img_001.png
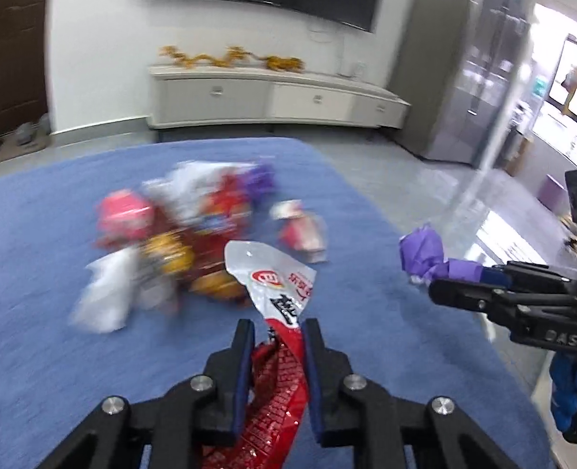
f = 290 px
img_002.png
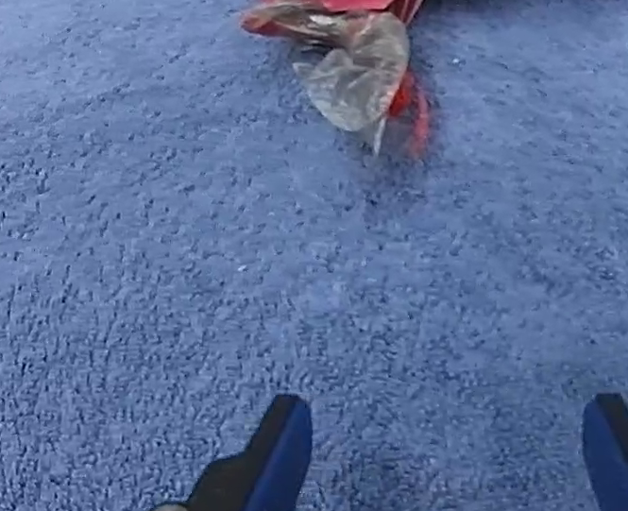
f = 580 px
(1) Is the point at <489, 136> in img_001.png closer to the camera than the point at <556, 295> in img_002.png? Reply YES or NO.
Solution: NO
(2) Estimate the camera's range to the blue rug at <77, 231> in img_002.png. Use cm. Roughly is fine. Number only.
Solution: 21
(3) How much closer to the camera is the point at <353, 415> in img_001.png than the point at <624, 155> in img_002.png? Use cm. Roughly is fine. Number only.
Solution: 13
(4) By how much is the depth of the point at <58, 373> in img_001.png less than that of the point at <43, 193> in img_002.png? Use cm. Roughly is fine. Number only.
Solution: 8
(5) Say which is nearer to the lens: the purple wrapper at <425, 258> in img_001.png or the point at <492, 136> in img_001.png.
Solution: purple wrapper at <425, 258> in img_001.png
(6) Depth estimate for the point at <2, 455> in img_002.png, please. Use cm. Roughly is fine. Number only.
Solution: 16
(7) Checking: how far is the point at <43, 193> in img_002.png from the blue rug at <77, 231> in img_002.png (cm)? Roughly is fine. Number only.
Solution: 3
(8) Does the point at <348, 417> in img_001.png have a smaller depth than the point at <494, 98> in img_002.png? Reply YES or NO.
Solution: YES
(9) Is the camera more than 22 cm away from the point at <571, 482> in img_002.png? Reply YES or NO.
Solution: NO
